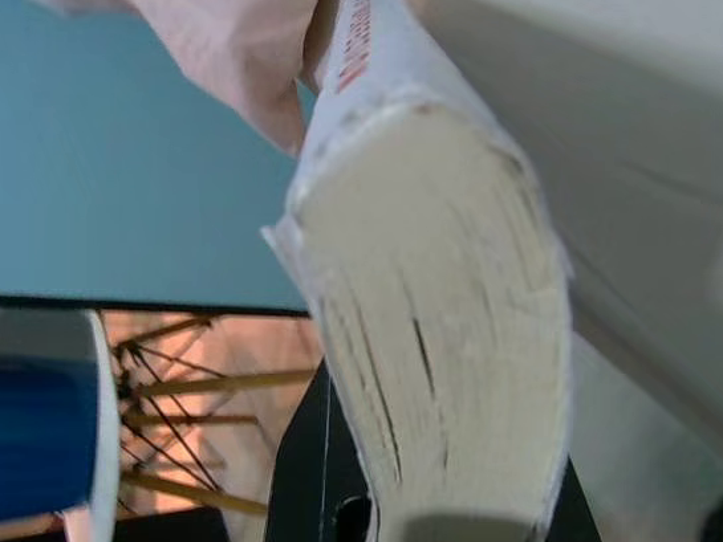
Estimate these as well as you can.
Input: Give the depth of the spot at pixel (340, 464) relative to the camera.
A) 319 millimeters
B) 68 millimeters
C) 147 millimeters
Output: B)
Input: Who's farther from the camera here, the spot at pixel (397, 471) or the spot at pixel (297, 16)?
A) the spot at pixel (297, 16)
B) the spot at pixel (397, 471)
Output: A)
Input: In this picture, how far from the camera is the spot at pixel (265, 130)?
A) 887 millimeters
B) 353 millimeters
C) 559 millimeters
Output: B)
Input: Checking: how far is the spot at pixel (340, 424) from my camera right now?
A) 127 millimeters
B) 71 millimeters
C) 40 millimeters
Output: B)
